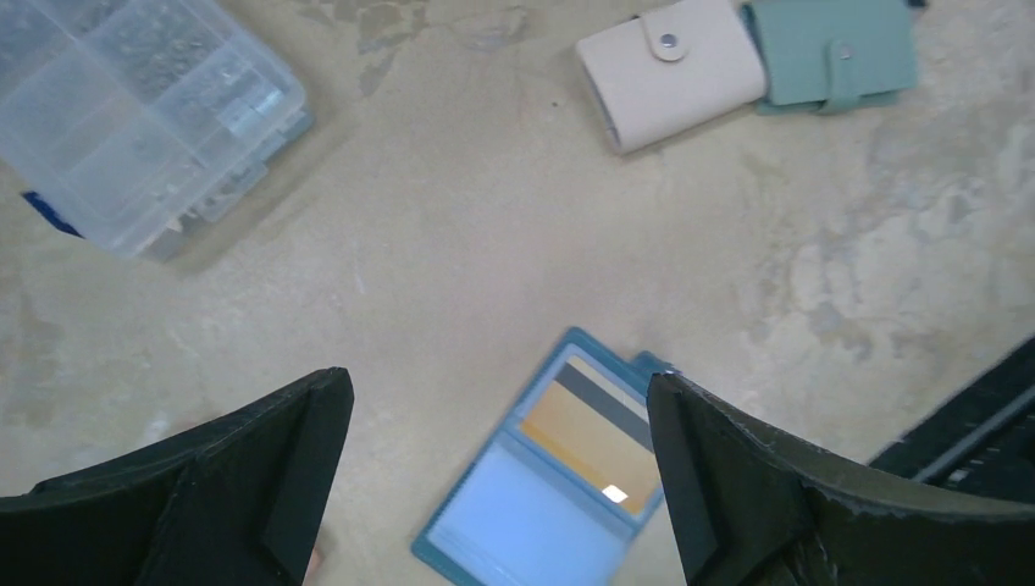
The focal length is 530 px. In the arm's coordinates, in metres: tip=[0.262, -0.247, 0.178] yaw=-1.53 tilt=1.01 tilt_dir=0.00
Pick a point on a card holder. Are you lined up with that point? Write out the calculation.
Card holder: at (674, 64)
Where the gripper would land if lowered vertically: (494, 385)
Gap right in the picture ≈ 0.108 m
Gap up in the picture ≈ 0.194 m
Picture right, in the arm's axes = (cos(yaw), sin(yaw)) = (cos(-1.53), sin(-1.53)) = (0.041, -0.999)
Picture up, in the arm's axes = (-sin(yaw), cos(yaw)) = (0.999, 0.041)
Move = gap right * picture right + gap up * picture up = 0.108 * (0.041, -0.999) + 0.194 * (0.999, 0.041) = (0.198, -0.100) m
New position = tip + move = (0.262, -0.247) + (0.198, -0.100) = (0.460, -0.347) m
Distance to move = sqrt(0.198^2 + (-0.100)^2) = 0.222 m
Lined up (within 0.02 m)? 0.222 >= 0.02, so no
